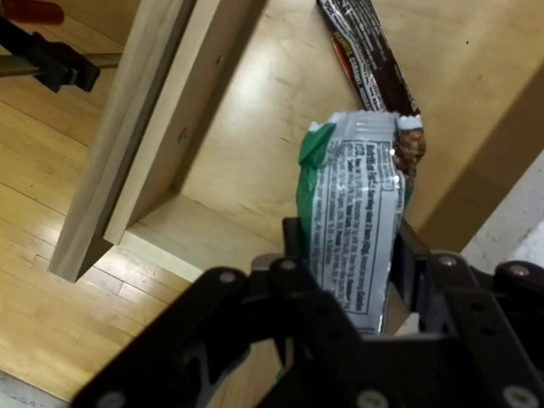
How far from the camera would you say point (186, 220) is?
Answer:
Roughly 33.6 centimetres
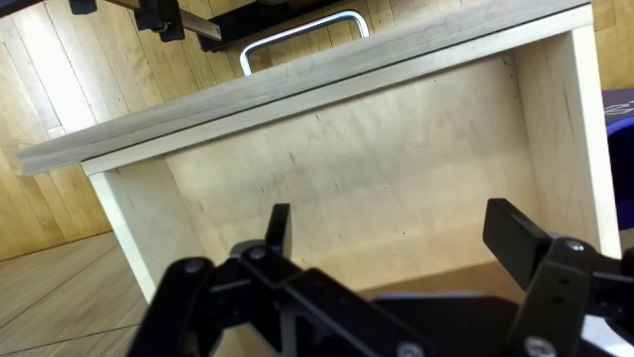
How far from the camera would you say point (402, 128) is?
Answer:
Roughly 34.1 centimetres
